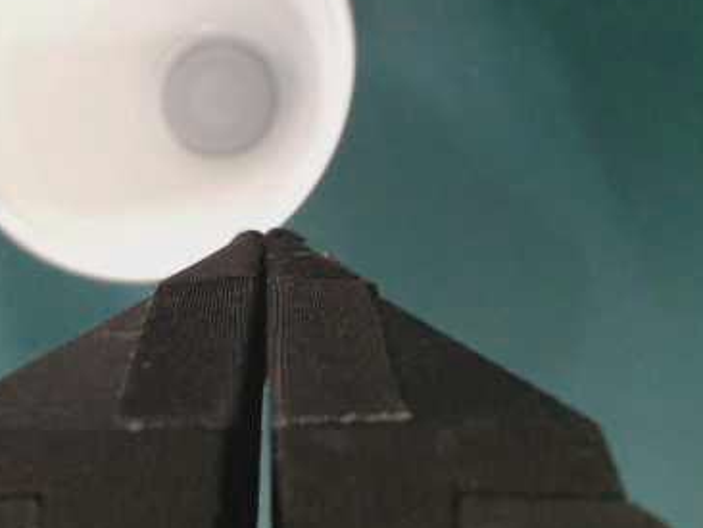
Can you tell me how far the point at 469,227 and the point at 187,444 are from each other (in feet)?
0.67

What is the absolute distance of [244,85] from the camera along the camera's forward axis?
0.972ft

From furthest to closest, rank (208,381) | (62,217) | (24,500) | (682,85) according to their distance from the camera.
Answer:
(682,85) → (62,217) → (208,381) → (24,500)

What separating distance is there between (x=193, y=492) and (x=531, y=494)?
0.086 ft

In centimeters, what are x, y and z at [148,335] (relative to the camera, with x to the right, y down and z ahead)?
(-1.8, 0.6, 11.1)

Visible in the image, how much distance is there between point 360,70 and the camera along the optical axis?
0.963 feet

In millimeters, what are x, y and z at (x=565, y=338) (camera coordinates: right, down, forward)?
(49, 17, 292)

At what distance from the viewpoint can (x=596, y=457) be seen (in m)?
0.09

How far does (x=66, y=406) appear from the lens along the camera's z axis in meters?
0.09

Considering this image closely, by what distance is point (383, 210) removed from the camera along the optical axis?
294mm

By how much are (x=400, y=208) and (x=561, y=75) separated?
4.8cm

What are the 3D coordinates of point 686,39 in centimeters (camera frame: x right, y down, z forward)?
(7.6, -5.1, 28.7)

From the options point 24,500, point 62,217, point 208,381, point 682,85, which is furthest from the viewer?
point 682,85

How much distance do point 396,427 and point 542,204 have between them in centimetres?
20.6

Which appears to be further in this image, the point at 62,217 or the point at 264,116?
the point at 264,116

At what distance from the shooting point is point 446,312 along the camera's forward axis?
0.965ft

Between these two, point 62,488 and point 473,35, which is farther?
point 473,35

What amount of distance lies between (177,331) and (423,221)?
0.18 metres

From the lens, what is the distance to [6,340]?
0.30 m

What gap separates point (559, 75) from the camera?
11.40 inches

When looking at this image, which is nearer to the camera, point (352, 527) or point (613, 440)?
point (352, 527)

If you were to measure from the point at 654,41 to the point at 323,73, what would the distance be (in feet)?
0.28

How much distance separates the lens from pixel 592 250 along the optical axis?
290 mm
